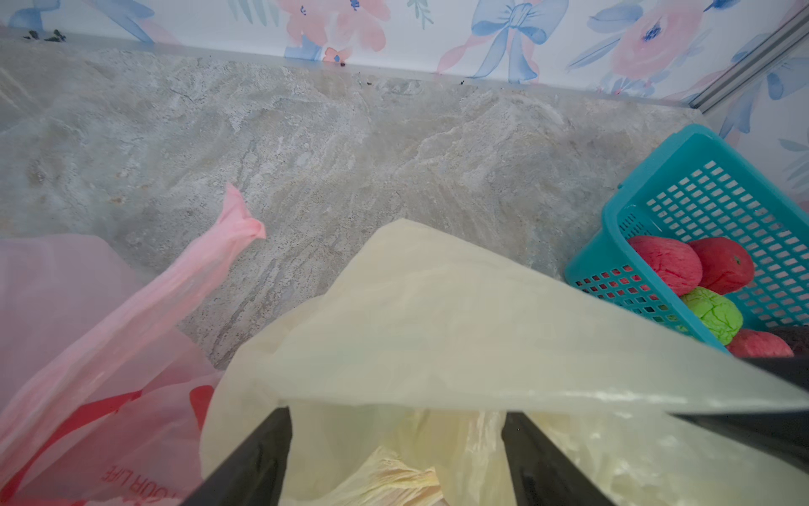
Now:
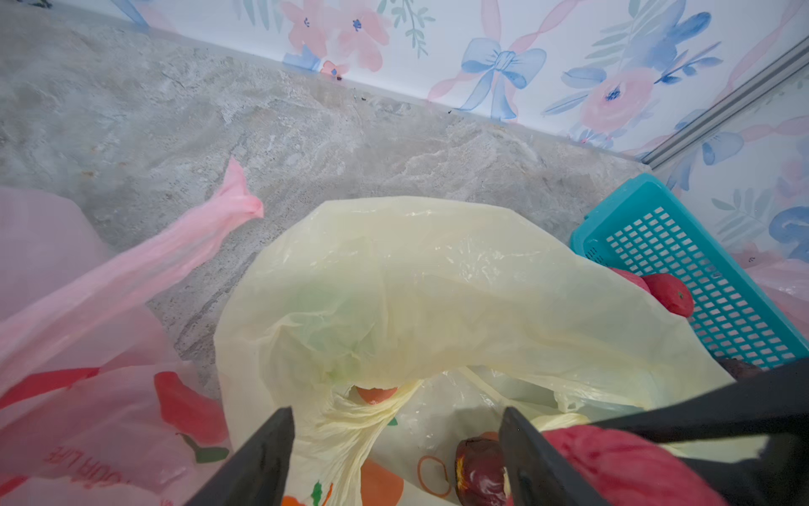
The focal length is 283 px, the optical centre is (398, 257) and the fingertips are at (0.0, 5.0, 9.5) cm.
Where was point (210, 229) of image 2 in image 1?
[217, 256]
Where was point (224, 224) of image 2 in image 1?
[229, 249]
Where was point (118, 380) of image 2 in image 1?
[158, 399]
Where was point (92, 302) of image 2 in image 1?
[116, 342]
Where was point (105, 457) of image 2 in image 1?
[150, 474]
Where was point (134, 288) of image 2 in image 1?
[155, 321]
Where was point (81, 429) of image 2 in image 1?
[131, 448]
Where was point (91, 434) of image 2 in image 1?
[138, 453]
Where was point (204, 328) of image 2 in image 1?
[235, 337]
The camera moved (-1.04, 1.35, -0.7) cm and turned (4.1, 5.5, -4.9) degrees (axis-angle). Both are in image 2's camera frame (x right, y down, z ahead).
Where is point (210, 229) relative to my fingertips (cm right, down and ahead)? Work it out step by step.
In image 1: (217, 256)
Lens distortion: small
Corrected for the turn = (217, 256) rotated by (-4.1, -5.5, 4.9) degrees = (176, 259)
Disparity in x = 176 - 210 = -34 px
Pixels from centre = 176 - 398 = -222 px
Depth = (focal length * move right - pixels from centre * move ahead) / disparity = (283 * (-1.04) - (-222) * (-0.7)) / (-34) = (-294.32 - 155.4) / (-34) = -449.72 / (-34) = 13.2 cm
Right of the camera = (x - centre x) * depth / focal length = (210 - 398) * 13.2 / 283 = -8.8 cm
Down from the camera = (y - centre y) * depth / focal length = (229 - 257) * 13.2 / 283 = -1.3 cm
Offset = (right, down, depth) - fingertips = (-8.8, -1.3, 13.2) - (0.0, 5.0, 9.5) = (-8.8, -6.3, 3.7) cm
Would closing now pinch that exact spot? no
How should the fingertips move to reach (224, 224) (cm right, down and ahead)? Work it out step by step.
In image 1: (229, 249)
Lens distortion: small
Corrected for the turn = (229, 249) rotated by (-4.1, -5.5, 4.9) degrees = (191, 253)
Disparity in x = 191 - 224 = -33 px
Pixels from centre = 191 - 398 = -207 px
Depth = (focal length * move right - pixels from centre * move ahead) / disparity = (283 * (-1.04) - (-207) * (-0.7)) / (-33) = (-294.32 - 144.9) / (-33) = -439.22 / (-33) = 13.3 cm
Right of the camera ~ -8.2 cm
Down from the camera ~ -1.4 cm
Offset = (right, down, depth) - fingertips = (-8.2, -1.4, 13.3) - (0.0, 5.0, 9.5) = (-8.2, -6.4, 3.8) cm
Would closing now pinch that exact spot? no
